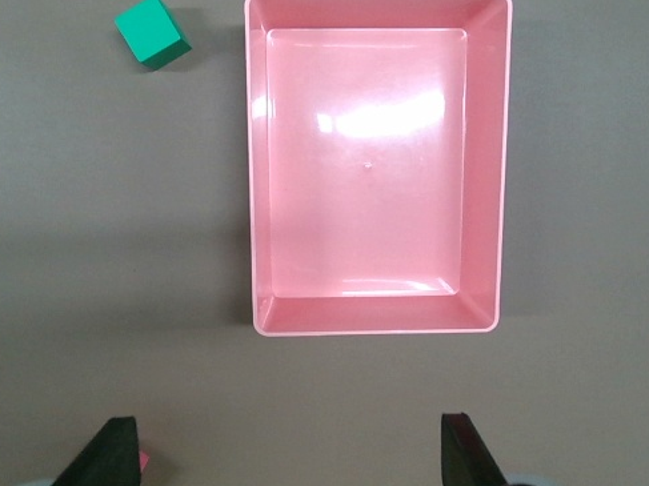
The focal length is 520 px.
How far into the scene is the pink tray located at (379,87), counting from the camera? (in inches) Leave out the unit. 22.0
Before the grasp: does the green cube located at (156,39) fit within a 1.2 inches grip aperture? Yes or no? No
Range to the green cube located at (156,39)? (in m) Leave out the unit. 0.500
